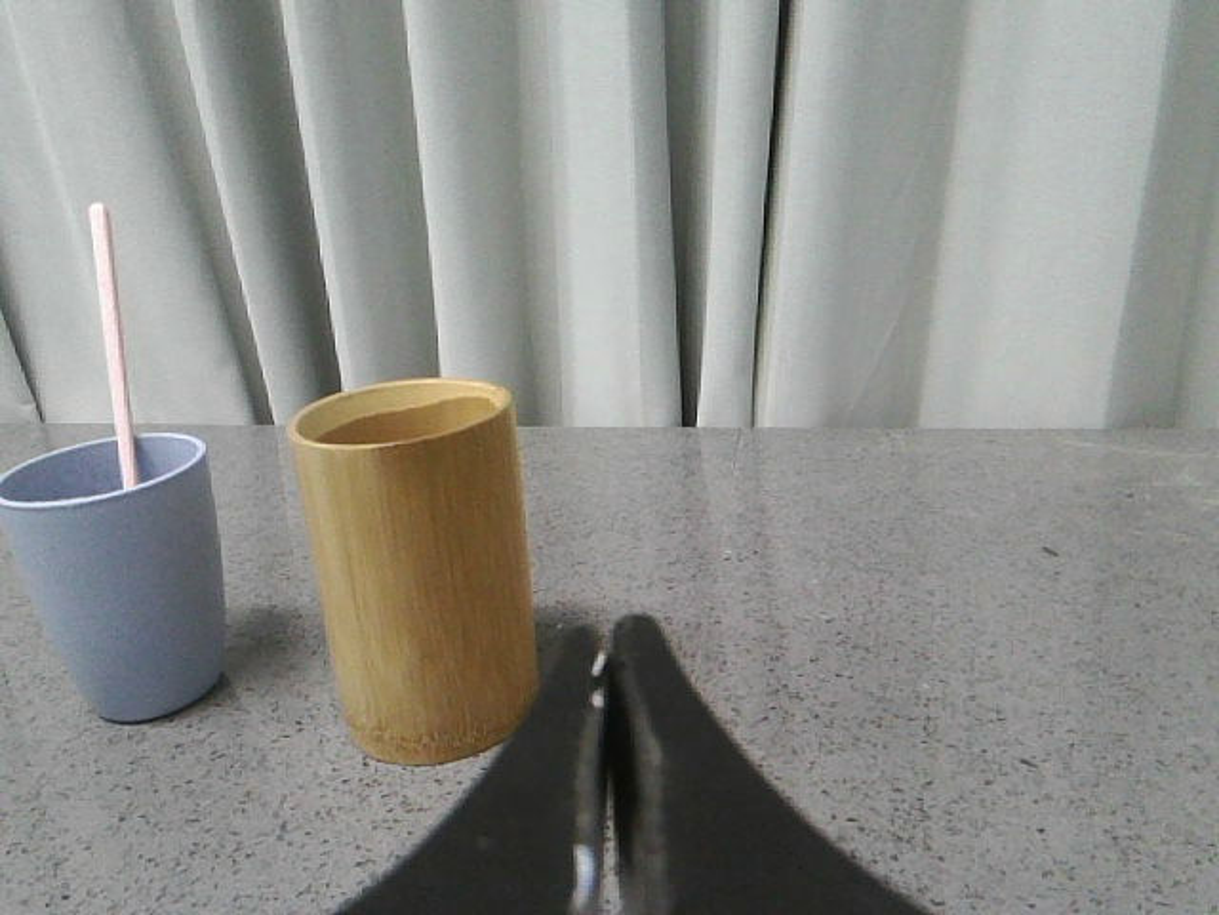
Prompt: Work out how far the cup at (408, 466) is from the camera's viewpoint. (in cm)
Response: I'd say 31.1 cm.

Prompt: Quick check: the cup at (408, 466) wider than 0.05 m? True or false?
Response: true

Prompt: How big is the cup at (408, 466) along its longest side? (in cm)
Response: close to 14.8 cm

